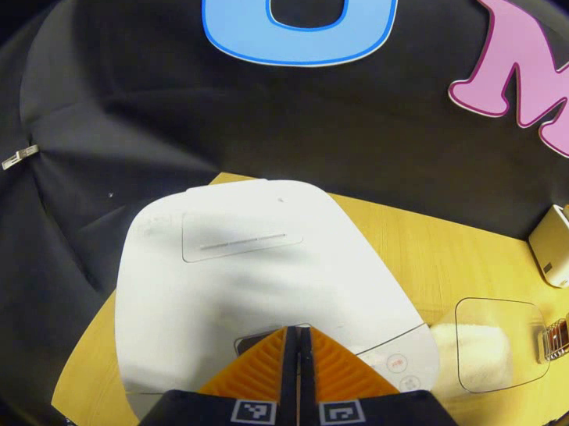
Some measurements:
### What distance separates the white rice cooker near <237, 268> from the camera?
7.7 inches

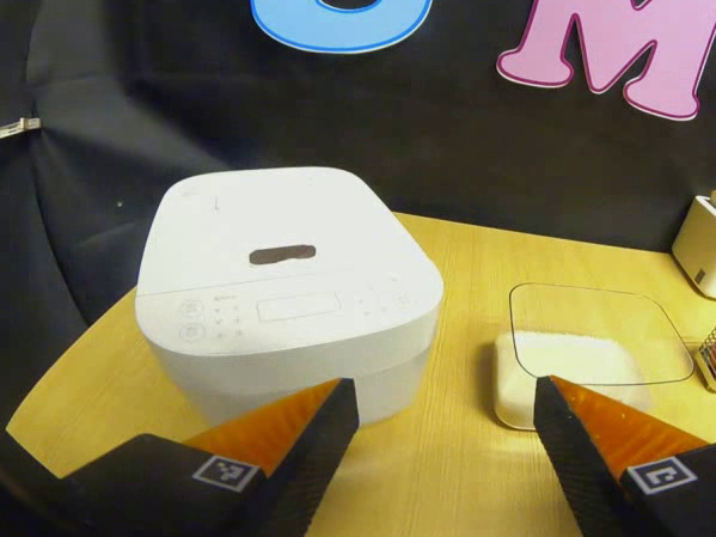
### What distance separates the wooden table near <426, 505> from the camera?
11.5 inches

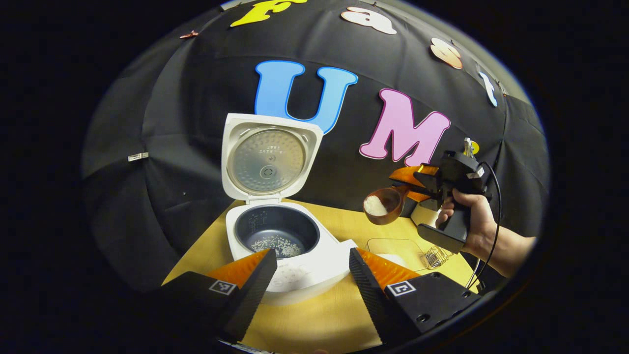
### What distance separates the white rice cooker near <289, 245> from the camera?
16.7 inches

